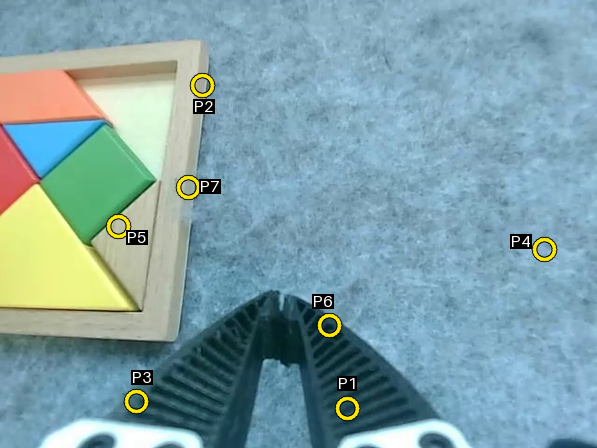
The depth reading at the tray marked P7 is 6 inches.
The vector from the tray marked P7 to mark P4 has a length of 5 inches.
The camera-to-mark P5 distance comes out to 6 inches.
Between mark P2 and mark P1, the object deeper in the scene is mark P2.
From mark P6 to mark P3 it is 2 inches.
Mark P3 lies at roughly 3 inches from the camera.
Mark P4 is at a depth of 5 inches.
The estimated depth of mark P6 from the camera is 4 inches.
